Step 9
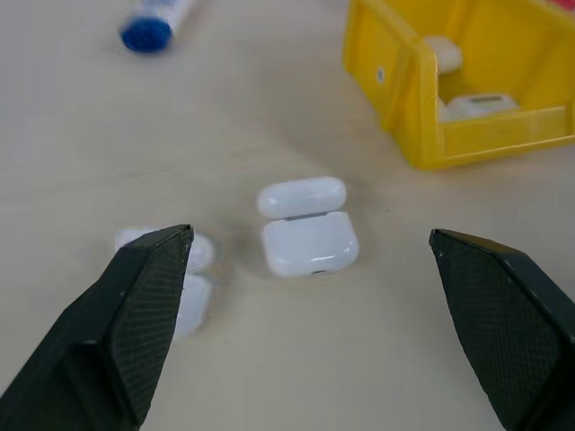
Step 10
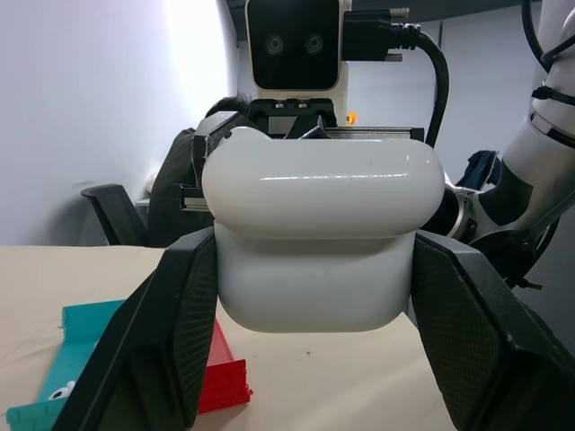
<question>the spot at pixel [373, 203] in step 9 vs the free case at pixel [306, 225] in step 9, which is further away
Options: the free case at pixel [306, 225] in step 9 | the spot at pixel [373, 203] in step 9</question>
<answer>the spot at pixel [373, 203] in step 9</answer>
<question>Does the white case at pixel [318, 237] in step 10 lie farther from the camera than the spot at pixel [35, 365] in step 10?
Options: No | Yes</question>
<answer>No</answer>
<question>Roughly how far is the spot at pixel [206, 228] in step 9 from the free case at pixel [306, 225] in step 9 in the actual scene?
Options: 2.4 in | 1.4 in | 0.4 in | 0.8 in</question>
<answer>2.4 in</answer>
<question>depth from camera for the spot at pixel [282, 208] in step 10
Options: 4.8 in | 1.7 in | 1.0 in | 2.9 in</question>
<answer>2.9 in</answer>
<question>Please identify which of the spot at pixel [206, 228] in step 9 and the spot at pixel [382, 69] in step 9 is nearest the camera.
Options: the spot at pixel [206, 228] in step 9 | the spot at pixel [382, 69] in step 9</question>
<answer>the spot at pixel [206, 228] in step 9</answer>
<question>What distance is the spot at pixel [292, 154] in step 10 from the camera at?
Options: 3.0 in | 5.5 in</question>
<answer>3.0 in</answer>
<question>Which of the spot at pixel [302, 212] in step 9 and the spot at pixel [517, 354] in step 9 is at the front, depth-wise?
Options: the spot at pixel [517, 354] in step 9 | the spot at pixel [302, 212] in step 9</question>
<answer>the spot at pixel [517, 354] in step 9</answer>
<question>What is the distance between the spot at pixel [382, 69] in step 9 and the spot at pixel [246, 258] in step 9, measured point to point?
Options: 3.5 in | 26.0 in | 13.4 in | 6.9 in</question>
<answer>6.9 in</answer>
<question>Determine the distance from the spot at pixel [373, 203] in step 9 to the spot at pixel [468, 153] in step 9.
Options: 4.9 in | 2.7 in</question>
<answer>2.7 in</answer>
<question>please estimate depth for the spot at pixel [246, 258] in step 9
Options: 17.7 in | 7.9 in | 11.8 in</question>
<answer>7.9 in</answer>
